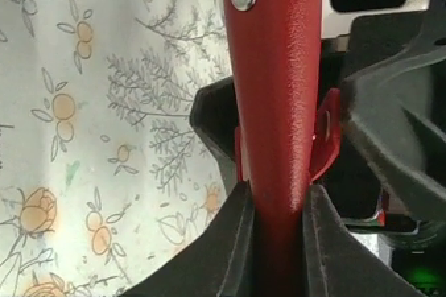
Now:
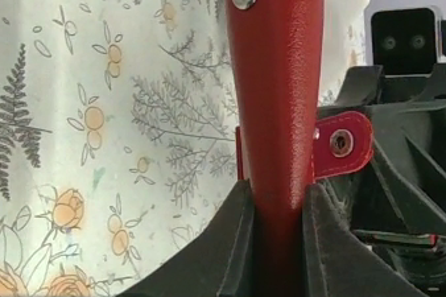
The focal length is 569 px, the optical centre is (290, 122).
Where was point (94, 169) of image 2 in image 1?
[67, 164]
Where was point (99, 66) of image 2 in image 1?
[66, 47]
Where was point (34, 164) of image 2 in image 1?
out of view
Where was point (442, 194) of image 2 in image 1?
out of view
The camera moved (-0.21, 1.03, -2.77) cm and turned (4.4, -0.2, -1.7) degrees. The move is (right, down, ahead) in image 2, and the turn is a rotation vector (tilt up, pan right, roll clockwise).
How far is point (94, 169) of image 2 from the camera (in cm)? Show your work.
Match in image 1: (67, 164)
Lens distortion: small
Corrected for the turn = (67, 164) rotated by (-4.4, 0.2, 1.7) degrees = (66, 201)
Disparity in y = 201 - 169 = 32 px
Pixels from centre = 201 - 122 = 79 px
Depth = (focal length * move down - pixels from centre * move ahead) / disparity = (569 * 1.03 - 79 * (-2.77)) / 32 = (586.07 - (-218.83)) / 32 = 804.9 / 32 = 25.2 cm
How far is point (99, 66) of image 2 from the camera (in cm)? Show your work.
Match in image 1: (66, 47)
Lens distortion: small
Corrected for the turn = (66, 47) rotated by (-4.4, 0.2, 1.7) degrees = (72, 85)
Disparity in x = 72 - 99 = -27 px
Pixels from centre = 72 - 290 = -218 px
Depth = (focal length * move right - pixels from centre * move ahead) / disparity = (569 * (-0.21) - (-218) * (-2.77)) / (-27) = (-119.49 - 603.86) / (-27) = -723.35 / (-27) = 26.8 cm
